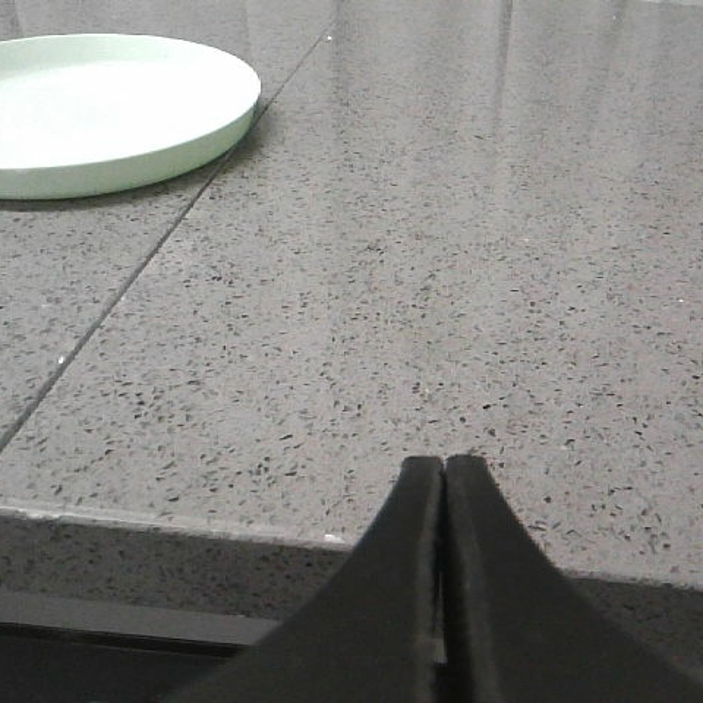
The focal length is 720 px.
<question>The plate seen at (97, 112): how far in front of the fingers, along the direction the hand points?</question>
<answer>Roughly 0.311 m</answer>
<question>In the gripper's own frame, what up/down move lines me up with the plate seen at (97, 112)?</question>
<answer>Up: 0.037 m</answer>
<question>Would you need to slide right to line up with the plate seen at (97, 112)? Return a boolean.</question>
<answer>False</answer>
